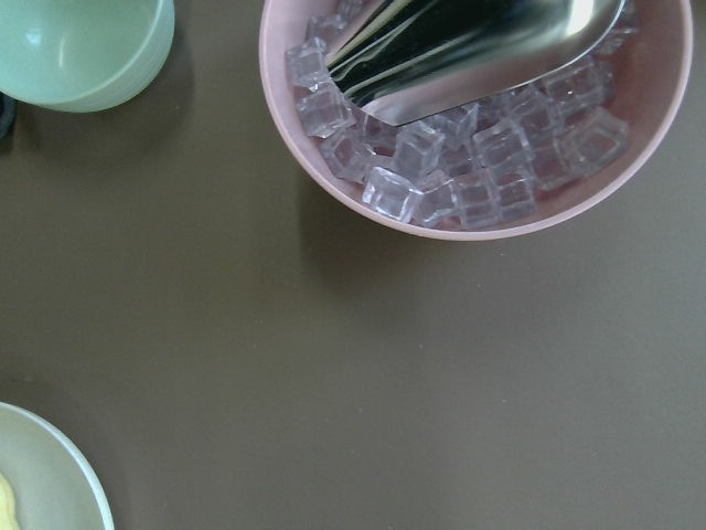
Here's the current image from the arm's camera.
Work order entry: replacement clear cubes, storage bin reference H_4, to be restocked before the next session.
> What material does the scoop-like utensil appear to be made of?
It appears to be made of shiny, polished metal.
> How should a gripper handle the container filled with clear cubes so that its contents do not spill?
Keep it level and move it slowly.
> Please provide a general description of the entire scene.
A plain brownish-grey surface is seen from above, with most of its centre left empty. A pink bowl at the top holds clear cubes and a shiny metal utensil, while a pale green container is partly visible at the upper left. At the lower left, part of a pale, round-rimmed dish holding something yellow can be seen.
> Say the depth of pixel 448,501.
Approx. 30.1 cm.
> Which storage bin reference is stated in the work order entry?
Storage bin H_4.
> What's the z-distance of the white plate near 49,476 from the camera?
Approx. 32.2 cm.
